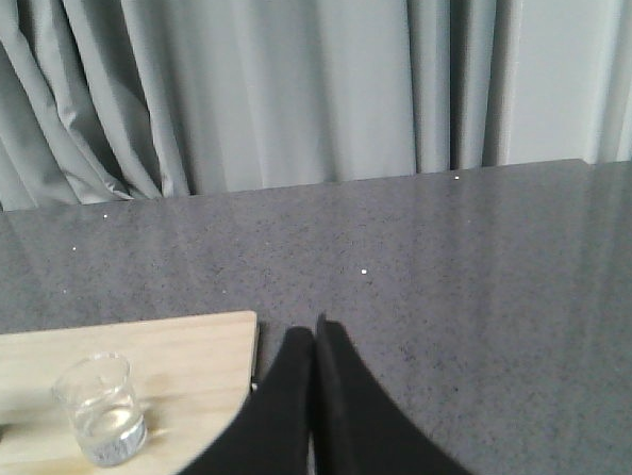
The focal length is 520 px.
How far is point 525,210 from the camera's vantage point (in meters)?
0.65

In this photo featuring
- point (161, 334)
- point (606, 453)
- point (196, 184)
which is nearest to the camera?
point (606, 453)

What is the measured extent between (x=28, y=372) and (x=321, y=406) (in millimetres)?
450

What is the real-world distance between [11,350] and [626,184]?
2.396 ft

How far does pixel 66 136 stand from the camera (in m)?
0.73

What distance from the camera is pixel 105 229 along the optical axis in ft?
2.33

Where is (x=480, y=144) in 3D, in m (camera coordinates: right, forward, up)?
(0.242, 0.765, 0.137)

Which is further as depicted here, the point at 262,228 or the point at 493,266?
the point at 262,228

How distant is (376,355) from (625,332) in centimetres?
21.4

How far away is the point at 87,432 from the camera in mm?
354

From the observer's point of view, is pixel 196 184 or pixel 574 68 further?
pixel 196 184

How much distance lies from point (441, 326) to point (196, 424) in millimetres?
230

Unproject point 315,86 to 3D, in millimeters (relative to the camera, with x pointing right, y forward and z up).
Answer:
(-1, 720, 210)

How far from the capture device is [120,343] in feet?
1.57

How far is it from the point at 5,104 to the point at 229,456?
0.79 metres

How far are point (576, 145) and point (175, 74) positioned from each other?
0.58 metres

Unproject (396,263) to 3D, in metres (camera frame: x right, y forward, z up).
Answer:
(0.089, 0.577, -0.029)

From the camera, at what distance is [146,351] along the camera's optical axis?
0.46 metres

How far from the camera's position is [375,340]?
477mm

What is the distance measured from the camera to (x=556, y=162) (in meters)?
0.76

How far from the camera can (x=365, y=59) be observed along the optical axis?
2.273 ft

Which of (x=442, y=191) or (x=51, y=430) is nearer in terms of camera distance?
(x=51, y=430)

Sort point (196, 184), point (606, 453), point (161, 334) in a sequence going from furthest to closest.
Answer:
point (196, 184) → point (161, 334) → point (606, 453)
